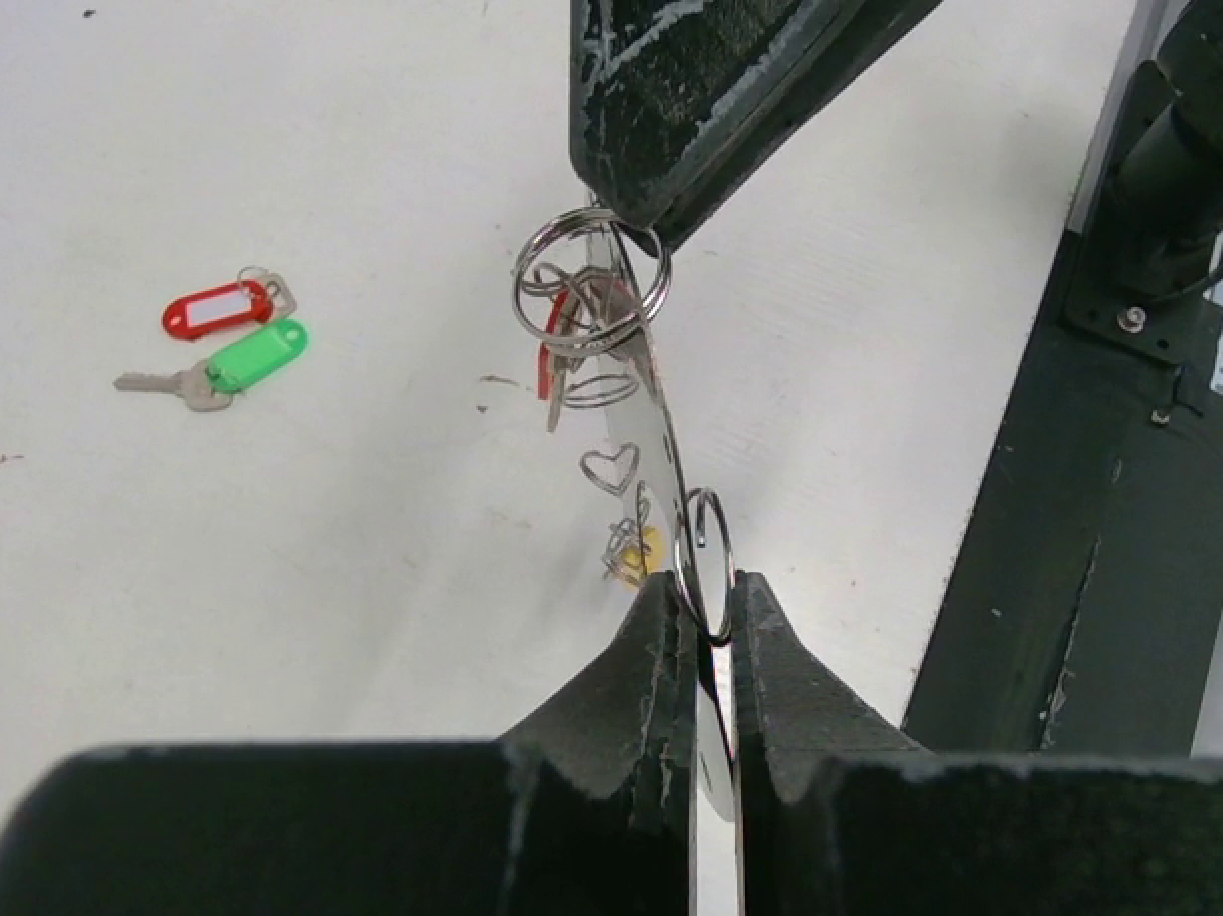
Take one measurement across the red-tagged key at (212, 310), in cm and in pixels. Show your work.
Physical size: about 5.0 cm
Edges: (163, 323), (267, 297)
Size in pixels = sqrt((267 - 163)^2 + (323 - 297)^2) = 107 px
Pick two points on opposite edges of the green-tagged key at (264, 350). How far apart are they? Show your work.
Physical size: about 4.8 cm
Edges: (211, 383), (303, 327)
Size in pixels = sqrt((303 - 211)^2 + (383 - 327)^2) = 108 px
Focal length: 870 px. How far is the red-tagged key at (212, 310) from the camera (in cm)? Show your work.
Depth = focal length * physical size / size in pixels = 870 * 5.0 / 107 = 40.7 cm
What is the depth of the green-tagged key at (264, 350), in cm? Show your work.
Depth = focal length * physical size / size in pixels = 870 * 4.8 / 108 = 38.7 cm
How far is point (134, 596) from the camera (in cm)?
36.4
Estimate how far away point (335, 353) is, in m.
0.409
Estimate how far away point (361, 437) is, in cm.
39.8
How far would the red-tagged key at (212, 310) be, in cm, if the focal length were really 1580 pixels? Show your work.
Depth = focal length * physical size / size in pixels = 1580 * 5.0 / 107 = 73.8 cm
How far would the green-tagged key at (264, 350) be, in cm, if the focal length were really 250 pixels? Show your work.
Depth = focal length * physical size / size in pixels = 250 * 4.8 / 108 = 11.1 cm
